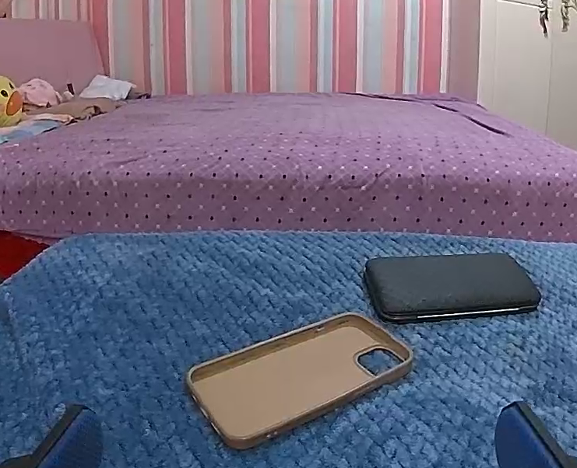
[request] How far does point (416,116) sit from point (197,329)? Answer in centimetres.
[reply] 152.6 cm
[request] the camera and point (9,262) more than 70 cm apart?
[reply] yep
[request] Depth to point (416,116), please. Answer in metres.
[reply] 1.690 m
